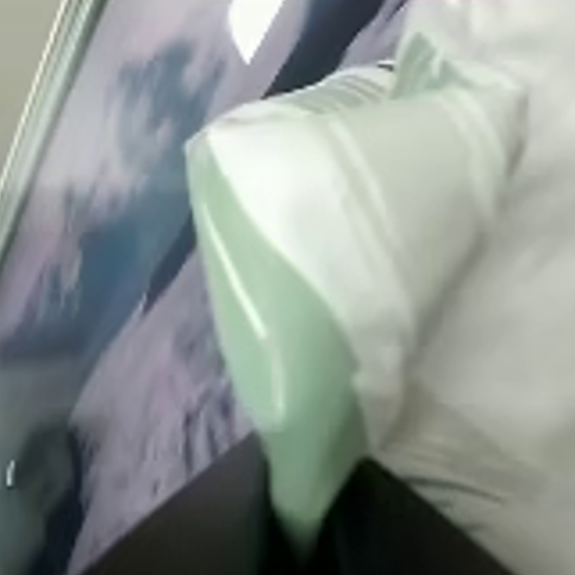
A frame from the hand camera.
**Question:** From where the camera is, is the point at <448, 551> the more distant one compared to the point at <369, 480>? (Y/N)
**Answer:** N

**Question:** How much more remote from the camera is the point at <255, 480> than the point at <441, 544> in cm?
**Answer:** ~2.4 cm

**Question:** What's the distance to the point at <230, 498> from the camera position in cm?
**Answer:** ~12.3 cm

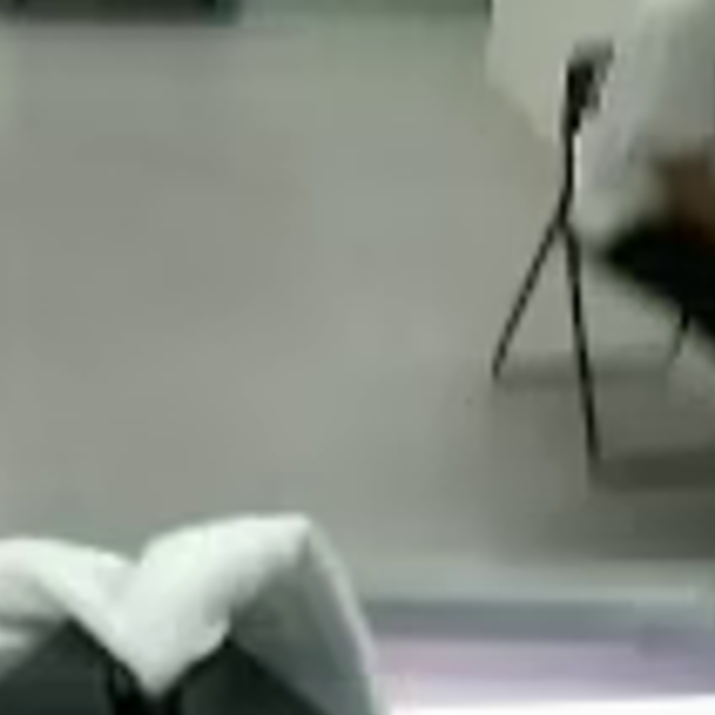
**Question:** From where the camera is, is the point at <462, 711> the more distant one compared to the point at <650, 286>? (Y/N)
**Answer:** N

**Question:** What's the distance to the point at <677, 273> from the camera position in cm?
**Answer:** ~210.0 cm

